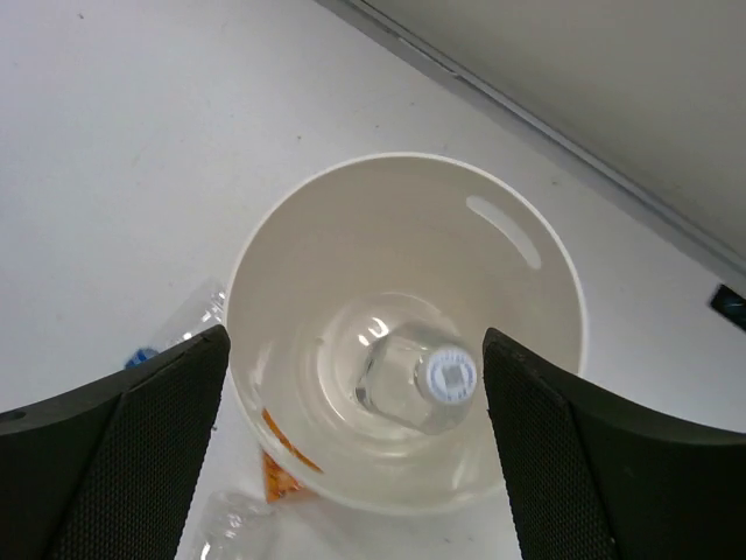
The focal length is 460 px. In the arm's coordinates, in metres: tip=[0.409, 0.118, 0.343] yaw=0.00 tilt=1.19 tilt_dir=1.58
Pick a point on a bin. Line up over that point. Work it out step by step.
Bin: pixel (303, 270)
Spot straight below the gripper: (372, 398)
Offset right in the image ~ -0.044 m
Offset up in the image ~ 0.073 m
Image right, in the arm's axes = (cos(yaw), sin(yaw)) = (cos(0.00), sin(0.00)) = (1.000, 0.000)
Image up, in the arm's axes = (-sin(yaw), cos(yaw)) = (0.000, 1.000)
Move = offset right * image right + offset up * image up = -0.044 * (1.000, 0.000) + 0.073 * (0.000, 1.000) = (-0.044, 0.073) m
Goal = tip + move = (0.409, 0.118) + (-0.044, 0.073) = (0.365, 0.191) m
Length of the move = sqrt((-0.044)**2 + 0.073**2) = 0.085 m
Lined up before the move (within 0.02 m)? 0.085 >= 0.02, so no
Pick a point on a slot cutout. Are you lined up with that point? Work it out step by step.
Slot cutout: pixel (504, 230)
Spot straight below the gripper: (372, 398)
Offset right in the image ~ 0.091 m
Offset up in the image ~ 0.099 m
Image right, in the arm's axes = (cos(yaw), sin(yaw)) = (cos(0.00), sin(0.00)) = (1.000, 0.000)
Image up, in the arm's axes = (-sin(yaw), cos(yaw)) = (0.000, 1.000)
Move = offset right * image right + offset up * image up = 0.091 * (1.000, 0.000) + 0.099 * (0.000, 1.000) = (0.091, 0.099) m
Goal = tip + move = (0.409, 0.118) + (0.091, 0.099) = (0.500, 0.217) m
Length of the move = sqrt(0.091**2 + 0.099**2) = 0.134 m
Lined up (within 0.02 m)? 0.134 >= 0.02, so no
